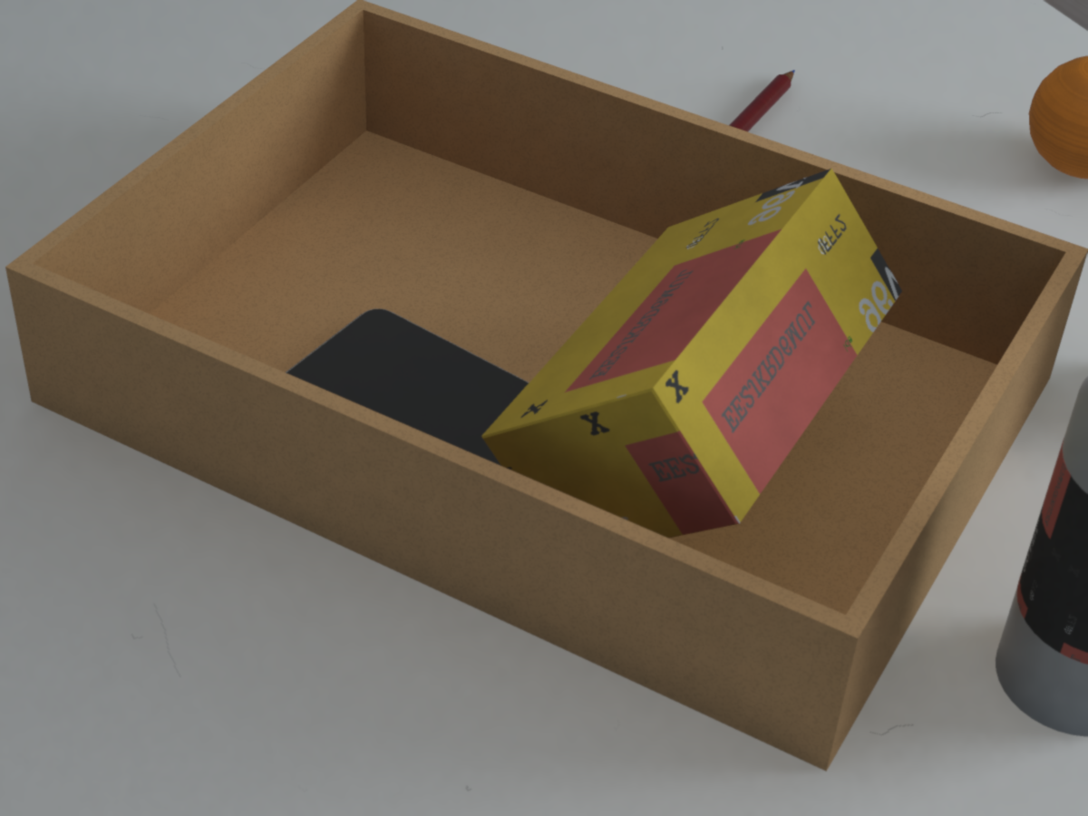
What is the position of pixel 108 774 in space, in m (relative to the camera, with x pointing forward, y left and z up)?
(0.674, 0.158, -0.133)

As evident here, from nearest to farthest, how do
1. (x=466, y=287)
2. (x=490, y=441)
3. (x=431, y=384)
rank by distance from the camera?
1. (x=490, y=441)
2. (x=431, y=384)
3. (x=466, y=287)

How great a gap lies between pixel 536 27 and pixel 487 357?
0.968ft

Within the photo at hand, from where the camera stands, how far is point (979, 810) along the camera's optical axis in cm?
67.9

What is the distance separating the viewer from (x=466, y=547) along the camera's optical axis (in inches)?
28.36

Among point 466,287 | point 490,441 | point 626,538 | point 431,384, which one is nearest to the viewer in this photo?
point 626,538

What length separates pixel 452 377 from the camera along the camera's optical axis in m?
0.82

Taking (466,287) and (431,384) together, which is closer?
(431,384)

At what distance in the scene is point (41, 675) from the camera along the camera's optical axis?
70.7 cm

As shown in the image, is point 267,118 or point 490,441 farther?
point 267,118

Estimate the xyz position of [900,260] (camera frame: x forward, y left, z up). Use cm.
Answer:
(85.4, -16.3, 6.7)

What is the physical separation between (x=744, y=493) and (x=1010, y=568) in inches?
5.61

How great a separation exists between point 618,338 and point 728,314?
0.174 ft

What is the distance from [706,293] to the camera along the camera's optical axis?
0.73 m

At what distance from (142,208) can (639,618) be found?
0.991 feet

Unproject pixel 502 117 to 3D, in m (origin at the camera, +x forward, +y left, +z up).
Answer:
(0.926, 0.020, 0.144)

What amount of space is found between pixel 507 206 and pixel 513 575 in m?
0.28

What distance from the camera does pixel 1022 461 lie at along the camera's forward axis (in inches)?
32.18

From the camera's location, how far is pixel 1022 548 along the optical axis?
0.78m

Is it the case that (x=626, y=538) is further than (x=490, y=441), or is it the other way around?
(x=490, y=441)

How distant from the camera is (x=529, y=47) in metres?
1.05

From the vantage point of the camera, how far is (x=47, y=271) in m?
0.77

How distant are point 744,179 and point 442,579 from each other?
25.7cm
